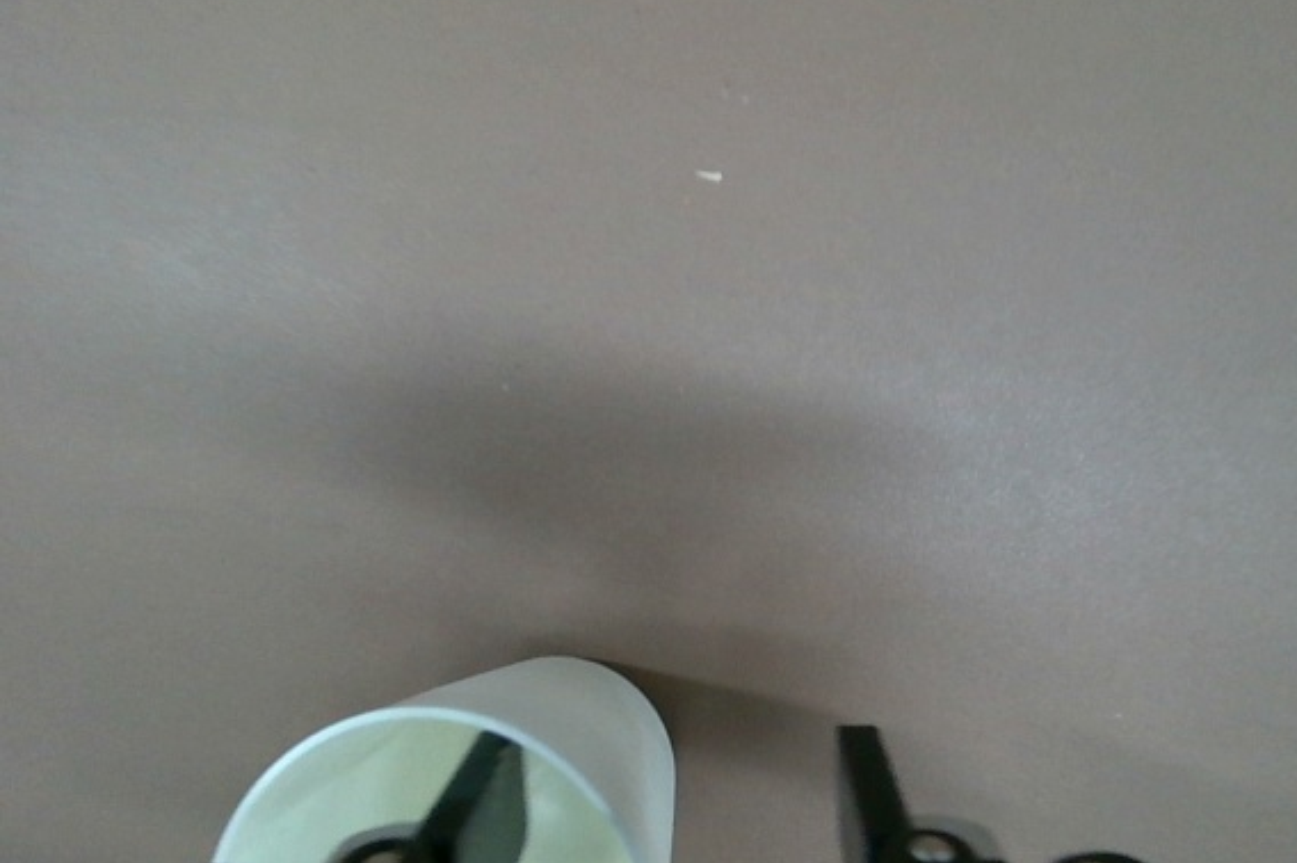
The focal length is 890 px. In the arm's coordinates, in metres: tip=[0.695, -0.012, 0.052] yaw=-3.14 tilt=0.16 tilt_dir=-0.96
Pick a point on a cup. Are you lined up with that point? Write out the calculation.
Cup: pixel (597, 745)
Where the gripper would land: (711, 693)
Error right in the image ≈ -0.013 m
Error up in the image ≈ 0.006 m (measured in the arm's xy plane; from this camera angle, the point appears below the landing spot)
Image right, in the arm's axes = (cos(yaw), sin(yaw)) = (cos(-3.14), sin(-3.14)) = (-1.000, -0.002)
Image up, in the arm's axes = (-sin(yaw), cos(yaw)) = (0.002, -1.000)
Move = error right × image right + error up × image up = -0.013 × (-1.000, -0.002) + 0.006 × (0.002, -1.000) = (0.013, -0.006) m
New position = tip + move = (0.695, -0.012) + (0.013, -0.006) = (0.708, -0.018) m
Length of the move = √(0.013² + (-0.006)²) = 0.014 m
Lined up (within 0.02 m)? 0.014 < 0.02, so yes
